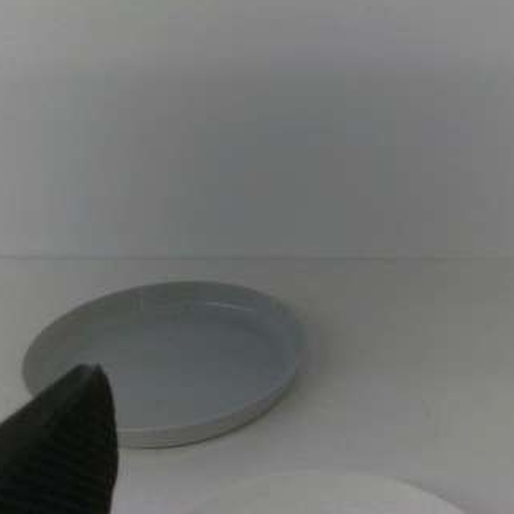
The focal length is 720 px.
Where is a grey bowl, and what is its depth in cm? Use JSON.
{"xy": [165, 362], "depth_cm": 50.6}
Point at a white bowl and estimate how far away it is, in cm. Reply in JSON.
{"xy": [327, 492], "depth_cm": 37.0}
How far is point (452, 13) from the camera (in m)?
0.579
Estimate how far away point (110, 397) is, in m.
0.116
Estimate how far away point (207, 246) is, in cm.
66.5
